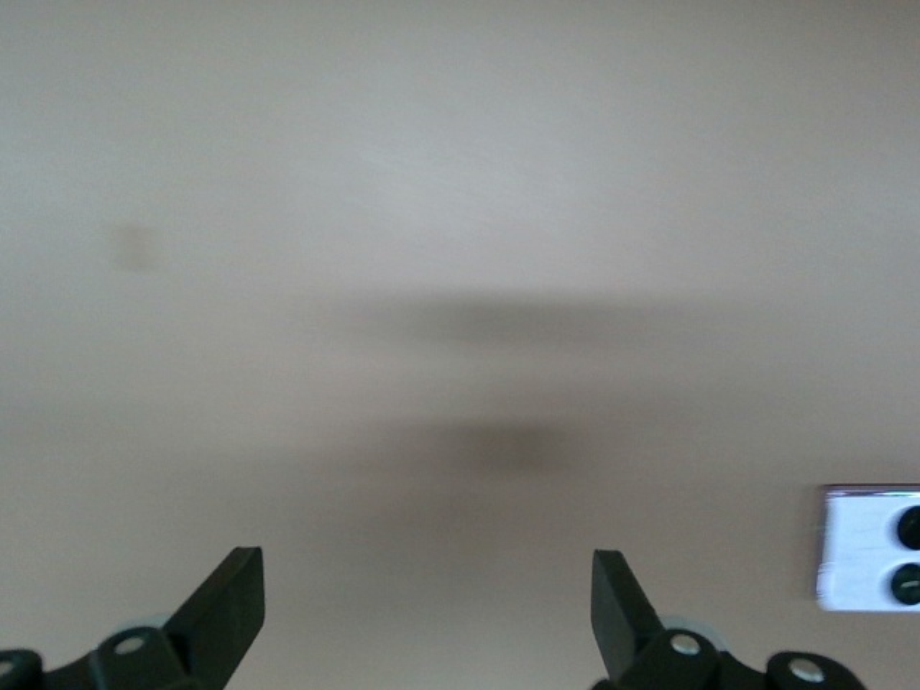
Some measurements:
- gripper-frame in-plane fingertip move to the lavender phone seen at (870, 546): 0.28 m to the right and 0.09 m down
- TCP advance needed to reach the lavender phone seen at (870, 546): 0.20 m
